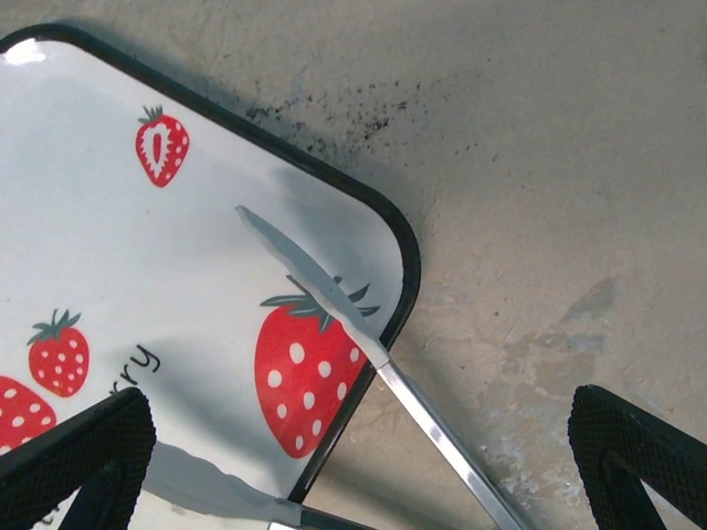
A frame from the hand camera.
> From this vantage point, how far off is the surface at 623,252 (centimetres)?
21.7 centimetres
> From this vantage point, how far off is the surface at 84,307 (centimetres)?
22.4 centimetres
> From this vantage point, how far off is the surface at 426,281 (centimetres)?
21.9 centimetres
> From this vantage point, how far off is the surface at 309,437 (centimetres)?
20.2 centimetres
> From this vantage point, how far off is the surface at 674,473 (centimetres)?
6.5 centimetres
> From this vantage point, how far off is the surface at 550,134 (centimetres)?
22.7 centimetres
